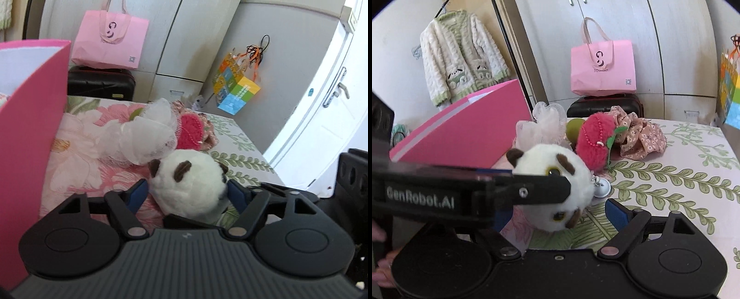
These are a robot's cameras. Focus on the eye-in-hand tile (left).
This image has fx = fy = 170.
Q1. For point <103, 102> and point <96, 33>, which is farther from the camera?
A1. point <96, 33>

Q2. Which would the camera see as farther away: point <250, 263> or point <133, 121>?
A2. point <133, 121>

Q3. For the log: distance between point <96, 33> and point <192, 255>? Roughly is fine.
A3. 83 cm

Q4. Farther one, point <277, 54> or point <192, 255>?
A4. point <277, 54>

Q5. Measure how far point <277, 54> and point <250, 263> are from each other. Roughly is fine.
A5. 81 cm

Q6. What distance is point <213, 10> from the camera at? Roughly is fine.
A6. 77 cm

